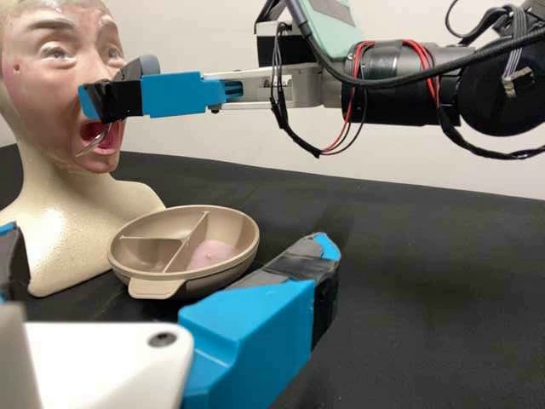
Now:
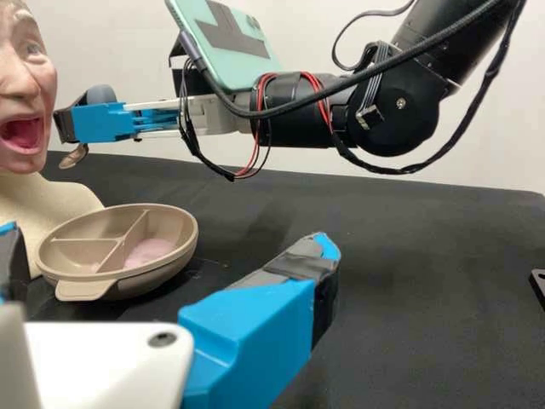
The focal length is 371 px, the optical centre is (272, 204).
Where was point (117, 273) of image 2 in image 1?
[185, 273]
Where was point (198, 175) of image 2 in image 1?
[253, 177]
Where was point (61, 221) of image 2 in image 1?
[128, 220]
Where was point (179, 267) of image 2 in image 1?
[242, 270]
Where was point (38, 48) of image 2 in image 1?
[118, 53]
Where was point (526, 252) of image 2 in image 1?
out of view
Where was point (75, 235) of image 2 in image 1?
[142, 234]
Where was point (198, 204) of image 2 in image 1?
[254, 207]
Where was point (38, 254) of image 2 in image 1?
[110, 250]
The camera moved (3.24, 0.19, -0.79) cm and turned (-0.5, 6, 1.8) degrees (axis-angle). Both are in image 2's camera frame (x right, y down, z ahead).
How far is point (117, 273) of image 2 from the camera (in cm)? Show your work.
Match in image 1: (185, 273)
Lens distortion: small
Corrected for the turn = (185, 273) rotated by (0.5, -6, -1.8) degrees = (145, 275)
Parallax in x = 145 - 117 = 28 px
Pixels from centre = 145 - 272 = -127 px
Depth = (focal length * move right - pixels from centre * move ahead) / parallax = (371 * 3.24 - (-127) * (-0.79)) / 28 = (1202.04 - 100.33) / 28 = 1101.71 / 28 = 39.3 cm
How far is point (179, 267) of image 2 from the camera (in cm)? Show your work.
Match in image 1: (242, 270)
Lens distortion: small
Corrected for the turn = (242, 270) rotated by (0.5, -6, -1.8) degrees = (205, 269)
Parallax in x = 205 - 179 = 26 px
Pixels from centre = 205 - 272 = -67 px
Depth = (focal length * move right - pixels from centre * move ahead) / parallax = (371 * 3.24 - (-67) * (-0.79)) / 26 = (1202.04 - 52.93) / 26 = 1149.11 / 26 = 44.2 cm
